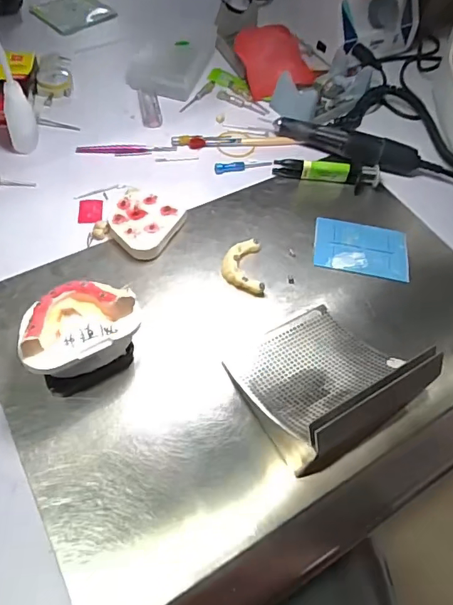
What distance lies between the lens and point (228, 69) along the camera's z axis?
0.552m

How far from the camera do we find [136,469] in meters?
0.308

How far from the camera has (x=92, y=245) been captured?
40.6 cm

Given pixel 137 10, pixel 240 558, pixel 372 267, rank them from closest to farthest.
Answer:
pixel 240 558, pixel 372 267, pixel 137 10

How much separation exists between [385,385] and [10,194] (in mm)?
361

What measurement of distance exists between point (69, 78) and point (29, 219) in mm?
197

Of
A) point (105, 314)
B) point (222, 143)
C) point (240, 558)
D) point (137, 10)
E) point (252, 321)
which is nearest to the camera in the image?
point (240, 558)

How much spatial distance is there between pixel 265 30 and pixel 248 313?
0.344 meters

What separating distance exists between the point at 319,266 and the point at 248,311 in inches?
3.15

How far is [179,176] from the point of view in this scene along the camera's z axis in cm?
45.7

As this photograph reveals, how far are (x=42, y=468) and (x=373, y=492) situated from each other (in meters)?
0.223

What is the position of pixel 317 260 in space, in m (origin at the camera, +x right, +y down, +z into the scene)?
(0.080, -0.037, 0.414)

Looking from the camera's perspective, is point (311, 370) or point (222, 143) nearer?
point (311, 370)

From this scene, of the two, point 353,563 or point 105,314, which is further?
point 353,563

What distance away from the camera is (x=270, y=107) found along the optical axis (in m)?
0.521

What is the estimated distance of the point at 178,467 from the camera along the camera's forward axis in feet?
1.021

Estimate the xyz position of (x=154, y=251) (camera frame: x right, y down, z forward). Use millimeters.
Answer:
(-61, -43, 393)

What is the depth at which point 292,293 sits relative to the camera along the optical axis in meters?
0.391

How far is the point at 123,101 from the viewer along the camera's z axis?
0.514 meters

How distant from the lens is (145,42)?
0.566 metres

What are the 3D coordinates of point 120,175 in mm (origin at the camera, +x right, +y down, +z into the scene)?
(-102, -123, 452)

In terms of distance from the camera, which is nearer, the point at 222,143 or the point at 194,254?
the point at 194,254

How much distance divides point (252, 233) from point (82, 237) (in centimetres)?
15.0
